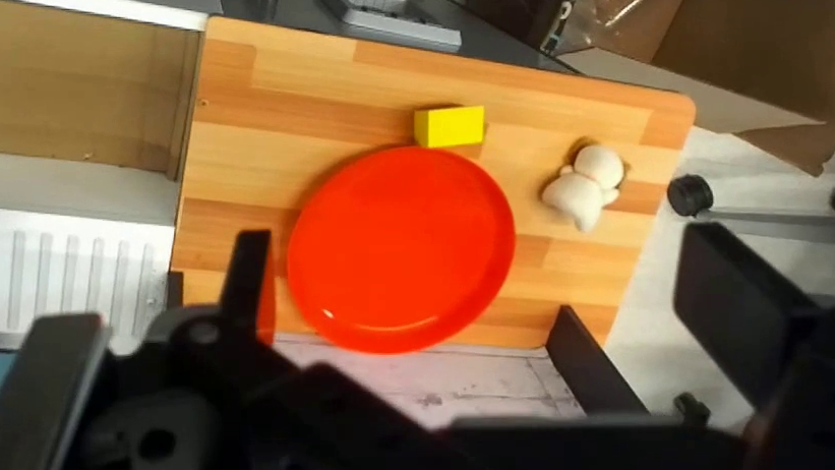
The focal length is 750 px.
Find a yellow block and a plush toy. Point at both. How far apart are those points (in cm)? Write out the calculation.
Yellow block: at (450, 127), depth ≈ 54.7 cm
Plush toy: at (581, 190), depth ≈ 59.2 cm
Offset in the image plane ≈ 12.0 cm
Depth offset = 59.2 - 54.7 = 4.5 cm
Total distance = sqrt(offset in the image plane^2 + depth offset^2) = sqrt(12.0^2 + 4.5^2) = 12.8 cm
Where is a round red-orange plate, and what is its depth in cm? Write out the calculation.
Position in the image: (400, 254)
Edges: (319, 332), (481, 169)
Apparent size = sqrt((481 - 319)^2 + (332 - 169)^2) = 230 px
Physical size ≈ 18.4 cm
Distance = focal length * physical size / apparent size = 750 * 18.4 / 230 = 60.0 cm
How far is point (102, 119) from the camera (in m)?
0.615
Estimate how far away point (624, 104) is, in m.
0.586
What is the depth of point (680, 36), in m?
1.172
